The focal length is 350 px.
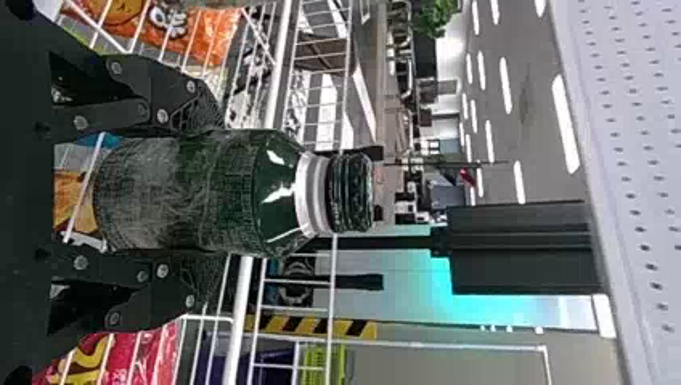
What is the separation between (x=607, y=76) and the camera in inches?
14.00

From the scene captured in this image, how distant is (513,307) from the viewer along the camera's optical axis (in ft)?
5.847

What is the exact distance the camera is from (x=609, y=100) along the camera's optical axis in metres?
0.347

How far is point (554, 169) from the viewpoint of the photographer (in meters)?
4.304

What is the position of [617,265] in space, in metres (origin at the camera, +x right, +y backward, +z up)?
(0.229, -0.292, -0.063)

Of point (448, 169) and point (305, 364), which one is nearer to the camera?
point (305, 364)

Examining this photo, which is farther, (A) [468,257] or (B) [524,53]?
(B) [524,53]

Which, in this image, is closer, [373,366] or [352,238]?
[352,238]

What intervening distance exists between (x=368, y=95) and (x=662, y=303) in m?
5.980

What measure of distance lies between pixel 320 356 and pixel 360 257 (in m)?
0.648

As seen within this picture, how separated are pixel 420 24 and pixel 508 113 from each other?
2536mm

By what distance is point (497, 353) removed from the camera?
1.678 metres

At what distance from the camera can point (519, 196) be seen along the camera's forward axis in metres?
5.574

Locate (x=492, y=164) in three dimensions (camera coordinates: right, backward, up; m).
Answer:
(2.894, -6.873, 0.526)

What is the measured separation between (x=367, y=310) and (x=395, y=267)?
28.9 centimetres

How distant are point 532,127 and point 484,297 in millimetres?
3989

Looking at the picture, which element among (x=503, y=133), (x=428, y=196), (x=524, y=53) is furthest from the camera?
(x=428, y=196)

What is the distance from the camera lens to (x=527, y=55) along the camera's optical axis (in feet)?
16.883

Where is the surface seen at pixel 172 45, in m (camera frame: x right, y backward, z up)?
(-0.233, -0.466, 0.196)

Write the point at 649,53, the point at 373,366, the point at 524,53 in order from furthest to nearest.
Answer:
1. the point at 524,53
2. the point at 373,366
3. the point at 649,53

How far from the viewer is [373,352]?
1.817 metres

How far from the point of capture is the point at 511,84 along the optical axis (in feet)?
19.076

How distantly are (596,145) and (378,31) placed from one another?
6.593 meters
